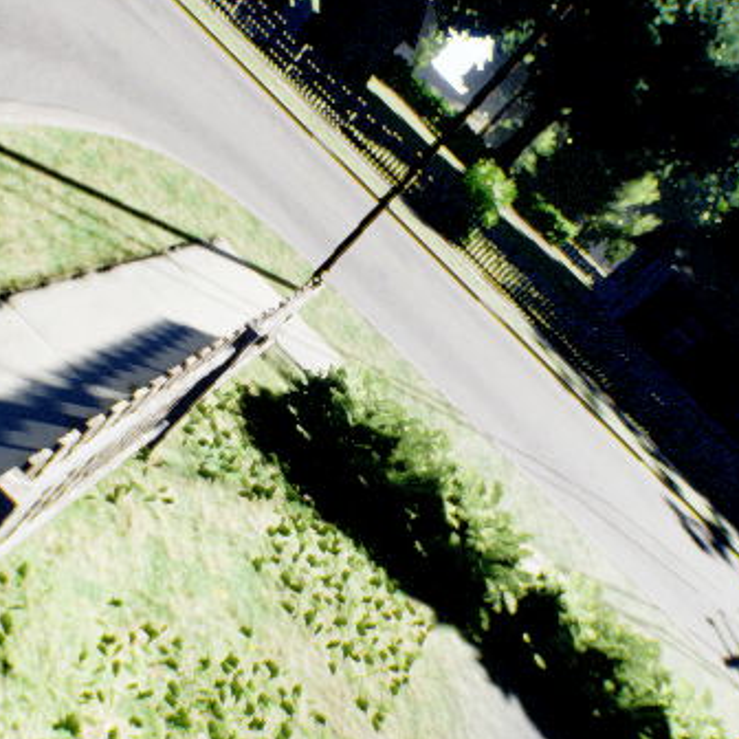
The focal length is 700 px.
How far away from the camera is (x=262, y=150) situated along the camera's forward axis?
45.7 ft

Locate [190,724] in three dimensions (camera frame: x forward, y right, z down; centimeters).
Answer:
(370, -98, 192)

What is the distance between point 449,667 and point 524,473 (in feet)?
17.6

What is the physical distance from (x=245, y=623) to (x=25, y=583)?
1557 millimetres

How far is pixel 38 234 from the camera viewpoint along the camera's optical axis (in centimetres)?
586

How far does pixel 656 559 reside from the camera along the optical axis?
13611 mm

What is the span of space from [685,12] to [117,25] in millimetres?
29846

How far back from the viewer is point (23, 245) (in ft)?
18.3

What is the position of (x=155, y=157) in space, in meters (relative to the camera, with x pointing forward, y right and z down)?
(9.16, -2.87, -2.82)

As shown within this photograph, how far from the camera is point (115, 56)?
11315 mm

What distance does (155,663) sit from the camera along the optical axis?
3832mm

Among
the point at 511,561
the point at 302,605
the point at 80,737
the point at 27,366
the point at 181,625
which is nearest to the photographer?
the point at 80,737

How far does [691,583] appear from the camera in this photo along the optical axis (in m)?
14.2

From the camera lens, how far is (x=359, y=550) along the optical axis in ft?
20.5

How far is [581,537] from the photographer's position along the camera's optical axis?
35.8 ft

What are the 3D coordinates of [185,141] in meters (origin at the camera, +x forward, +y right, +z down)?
(10.82, -2.90, -3.55)

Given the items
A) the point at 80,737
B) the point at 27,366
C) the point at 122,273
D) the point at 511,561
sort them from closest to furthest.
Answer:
the point at 80,737 → the point at 27,366 → the point at 122,273 → the point at 511,561

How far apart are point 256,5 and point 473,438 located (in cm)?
1728

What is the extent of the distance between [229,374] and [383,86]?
5565 centimetres

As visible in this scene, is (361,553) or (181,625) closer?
(181,625)

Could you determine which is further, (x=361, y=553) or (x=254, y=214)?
(x=254, y=214)

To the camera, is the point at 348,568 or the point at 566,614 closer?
the point at 348,568

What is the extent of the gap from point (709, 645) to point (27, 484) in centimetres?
1261
